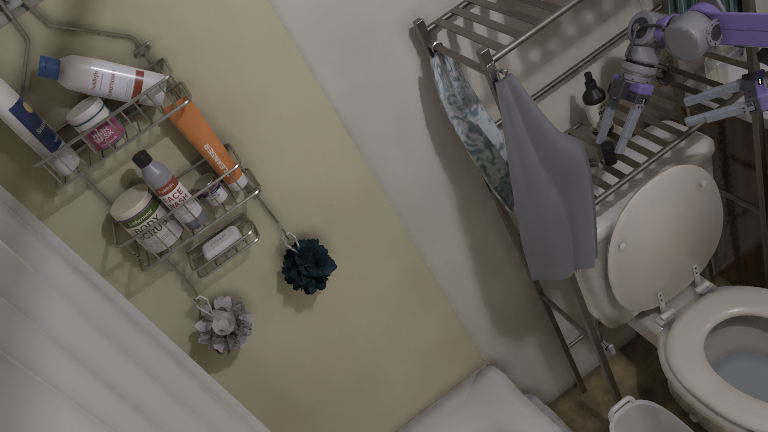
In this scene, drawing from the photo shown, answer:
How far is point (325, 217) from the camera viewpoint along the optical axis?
1373 millimetres

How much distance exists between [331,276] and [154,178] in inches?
20.13

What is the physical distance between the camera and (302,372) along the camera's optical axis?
155.4cm

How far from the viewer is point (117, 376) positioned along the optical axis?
0.940 meters

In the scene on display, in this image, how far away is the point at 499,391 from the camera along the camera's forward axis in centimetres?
176.2

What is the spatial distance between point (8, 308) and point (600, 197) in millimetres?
1071

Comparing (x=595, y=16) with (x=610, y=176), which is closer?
(x=595, y=16)

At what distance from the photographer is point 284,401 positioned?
5.161ft

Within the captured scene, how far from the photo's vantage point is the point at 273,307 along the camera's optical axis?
1426mm

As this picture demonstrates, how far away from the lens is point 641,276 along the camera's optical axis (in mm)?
1568

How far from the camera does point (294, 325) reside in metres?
1.475

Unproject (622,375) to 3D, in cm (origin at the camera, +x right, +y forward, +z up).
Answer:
(77.6, 204.6, -51.9)

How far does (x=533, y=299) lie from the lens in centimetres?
180.6

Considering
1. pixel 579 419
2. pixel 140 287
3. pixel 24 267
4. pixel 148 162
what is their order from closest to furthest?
pixel 24 267
pixel 148 162
pixel 140 287
pixel 579 419

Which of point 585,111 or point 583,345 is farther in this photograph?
point 583,345

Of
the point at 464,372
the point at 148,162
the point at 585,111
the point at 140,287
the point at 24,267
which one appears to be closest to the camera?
the point at 24,267

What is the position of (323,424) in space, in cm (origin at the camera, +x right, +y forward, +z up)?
(-16.1, 167.1, -55.4)

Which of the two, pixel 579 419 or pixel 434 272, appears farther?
pixel 579 419

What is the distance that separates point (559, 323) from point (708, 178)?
0.632 metres

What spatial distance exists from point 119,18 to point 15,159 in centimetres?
29.7

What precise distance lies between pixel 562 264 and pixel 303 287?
1.781 feet

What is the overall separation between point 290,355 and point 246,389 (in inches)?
5.15

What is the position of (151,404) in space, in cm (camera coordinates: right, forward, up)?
(-36.4, 98.5, -29.5)
